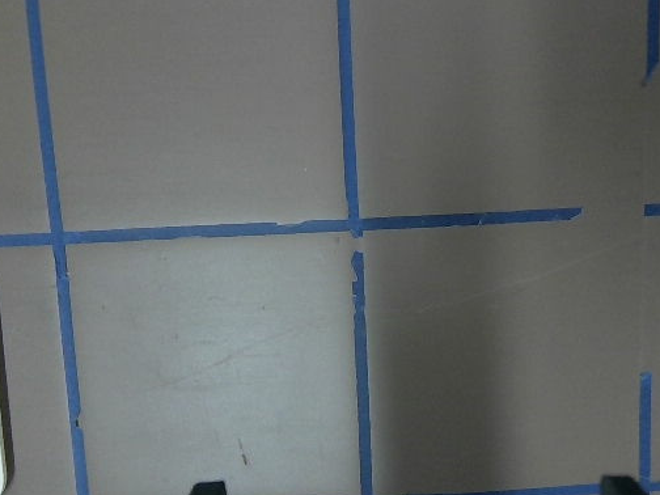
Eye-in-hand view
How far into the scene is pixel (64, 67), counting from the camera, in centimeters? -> around 49.3 cm
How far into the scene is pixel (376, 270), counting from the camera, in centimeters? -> around 49.8 cm
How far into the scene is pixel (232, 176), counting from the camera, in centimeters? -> around 49.5 cm
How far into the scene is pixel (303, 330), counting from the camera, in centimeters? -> around 50.4 cm
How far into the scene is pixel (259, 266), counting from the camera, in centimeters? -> around 50.1 cm
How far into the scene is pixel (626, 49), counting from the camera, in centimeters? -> around 47.8 cm
